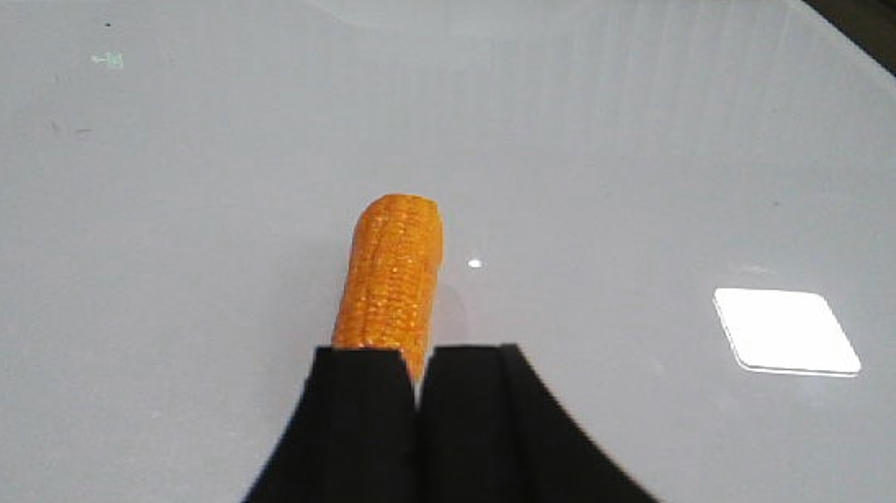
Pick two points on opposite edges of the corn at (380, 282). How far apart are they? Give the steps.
Real size ~ 4.1 cm
Edges: (348, 276), (436, 294)
Size in pixels = sqrt((436 - 348)**2 + (294 - 276)**2) = 90 px
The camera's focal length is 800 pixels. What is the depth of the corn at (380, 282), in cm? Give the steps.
Depth = focal length * real size / size in pixels = 800 * 4.1 / 90 = 36.4 cm
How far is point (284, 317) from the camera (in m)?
0.384
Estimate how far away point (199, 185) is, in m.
0.489
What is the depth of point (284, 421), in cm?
32.8
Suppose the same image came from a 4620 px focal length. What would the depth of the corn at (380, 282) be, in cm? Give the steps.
Depth = focal length * real size / size in pixels = 4620 * 4.1 / 90 = 210.5 cm
